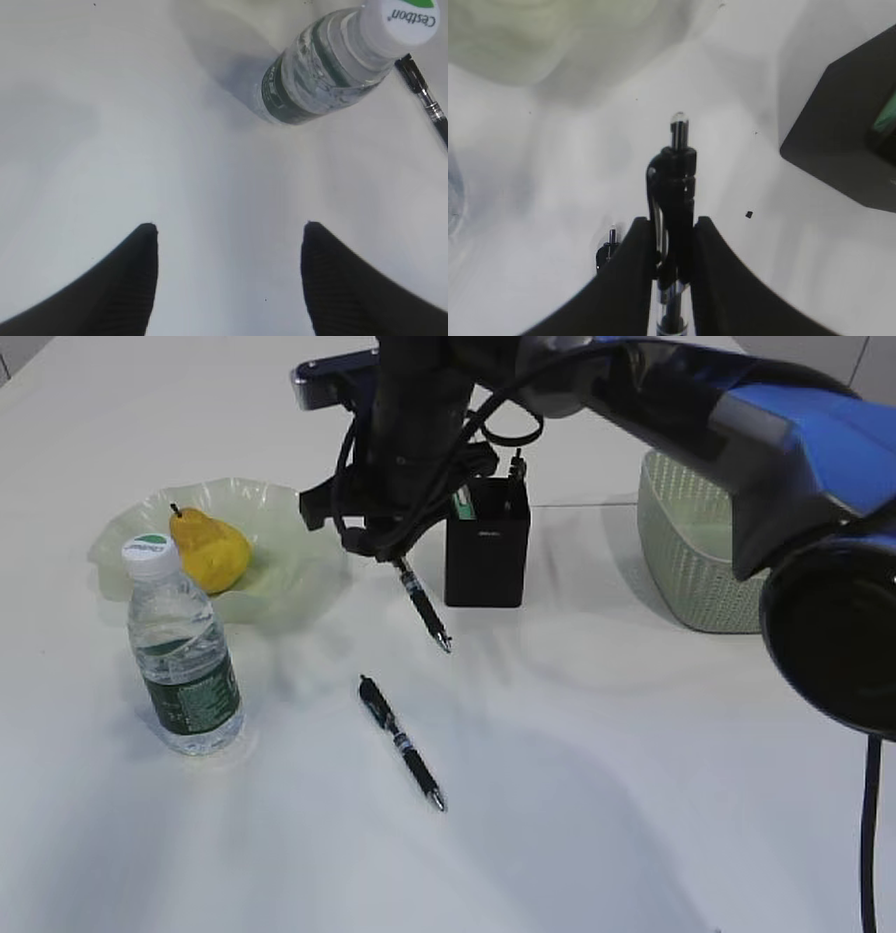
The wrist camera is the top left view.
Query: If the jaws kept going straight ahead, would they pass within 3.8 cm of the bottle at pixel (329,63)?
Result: No.
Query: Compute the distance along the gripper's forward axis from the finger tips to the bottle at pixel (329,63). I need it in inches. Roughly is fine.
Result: 4 in.
